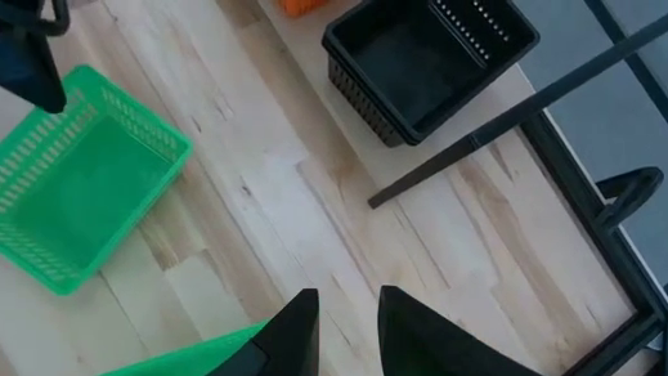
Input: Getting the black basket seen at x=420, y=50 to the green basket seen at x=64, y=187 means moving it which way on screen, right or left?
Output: Left.
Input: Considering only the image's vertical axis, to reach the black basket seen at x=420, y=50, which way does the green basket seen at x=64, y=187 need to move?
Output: Up.
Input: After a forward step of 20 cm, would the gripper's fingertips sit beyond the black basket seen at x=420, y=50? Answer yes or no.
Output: No.
